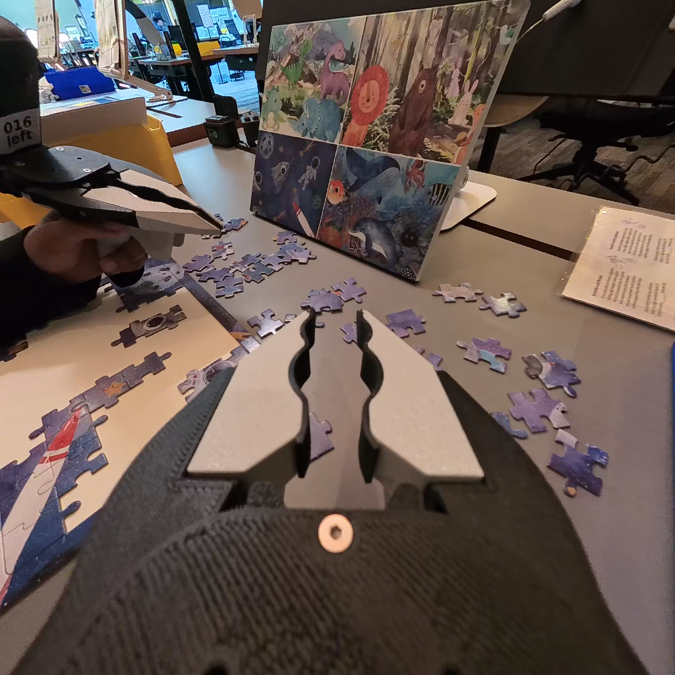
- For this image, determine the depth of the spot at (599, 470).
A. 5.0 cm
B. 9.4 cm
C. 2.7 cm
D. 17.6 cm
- D.
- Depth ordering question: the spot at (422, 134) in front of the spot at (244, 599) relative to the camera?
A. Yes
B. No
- B.
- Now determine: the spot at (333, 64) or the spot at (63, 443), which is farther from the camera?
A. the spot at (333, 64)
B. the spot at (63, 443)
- A.
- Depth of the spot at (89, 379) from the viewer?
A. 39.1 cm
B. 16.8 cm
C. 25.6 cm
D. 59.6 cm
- C.
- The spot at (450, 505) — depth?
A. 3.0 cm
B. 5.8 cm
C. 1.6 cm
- B.
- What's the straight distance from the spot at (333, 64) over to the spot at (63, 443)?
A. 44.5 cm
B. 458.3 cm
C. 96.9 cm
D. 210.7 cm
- A.
